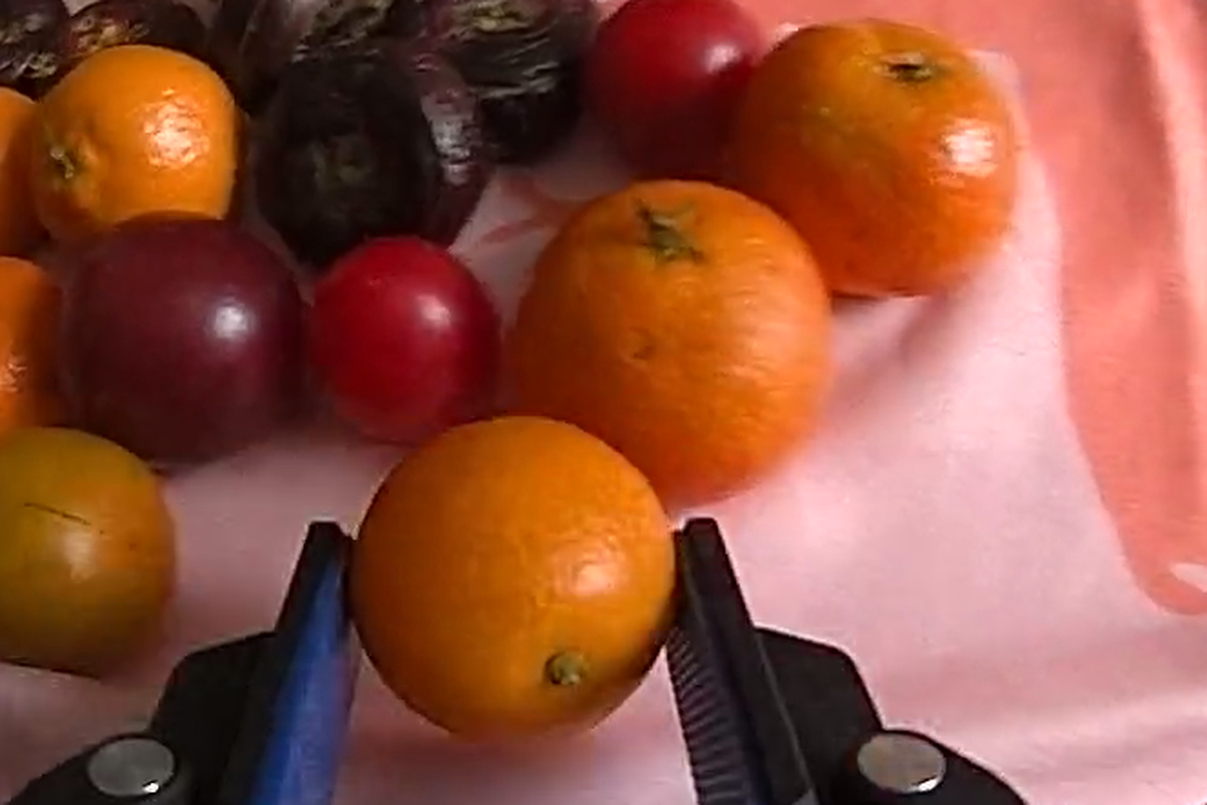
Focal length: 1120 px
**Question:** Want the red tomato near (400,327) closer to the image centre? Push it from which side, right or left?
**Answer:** left

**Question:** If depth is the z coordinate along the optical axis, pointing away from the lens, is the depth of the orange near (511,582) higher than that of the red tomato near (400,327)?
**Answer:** no

